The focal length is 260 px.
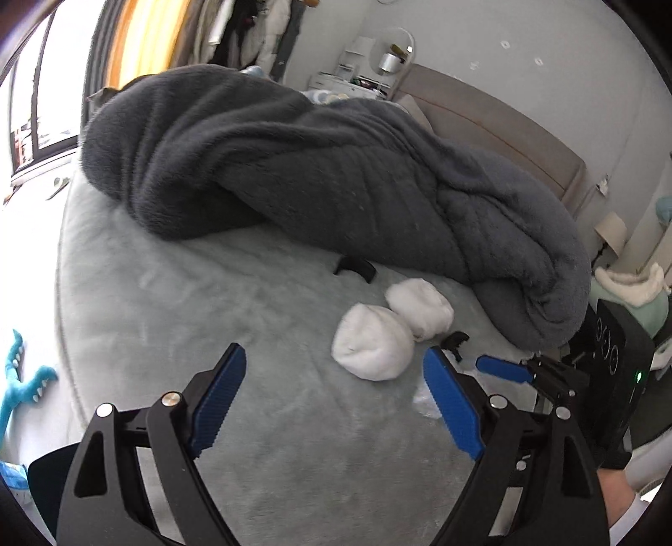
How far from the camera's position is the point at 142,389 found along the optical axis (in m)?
0.13

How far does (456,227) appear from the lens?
1.261 ft

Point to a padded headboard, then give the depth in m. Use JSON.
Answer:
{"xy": [504, 126], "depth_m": 1.253}

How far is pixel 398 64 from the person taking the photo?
153.1cm

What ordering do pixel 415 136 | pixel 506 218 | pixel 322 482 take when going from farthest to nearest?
pixel 415 136
pixel 506 218
pixel 322 482

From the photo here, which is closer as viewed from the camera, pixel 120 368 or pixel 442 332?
pixel 120 368

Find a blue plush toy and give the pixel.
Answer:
(21, 387)

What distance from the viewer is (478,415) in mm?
65

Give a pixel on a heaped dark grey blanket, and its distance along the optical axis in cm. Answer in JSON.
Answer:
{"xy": [315, 168], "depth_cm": 26.1}

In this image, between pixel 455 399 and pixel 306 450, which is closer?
pixel 455 399

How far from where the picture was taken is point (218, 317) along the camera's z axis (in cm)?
20.5

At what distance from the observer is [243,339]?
0.20m

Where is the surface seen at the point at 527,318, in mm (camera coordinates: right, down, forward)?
(278, 58, 292)

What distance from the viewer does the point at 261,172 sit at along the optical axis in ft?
0.74

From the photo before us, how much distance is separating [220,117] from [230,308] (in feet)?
0.64

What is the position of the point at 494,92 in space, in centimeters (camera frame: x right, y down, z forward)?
(120.1, -139.5, 127.1)

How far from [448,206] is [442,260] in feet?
0.36

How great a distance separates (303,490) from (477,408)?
12.6 cm

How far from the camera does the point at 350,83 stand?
67.41 inches

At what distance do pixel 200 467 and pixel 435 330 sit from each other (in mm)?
244
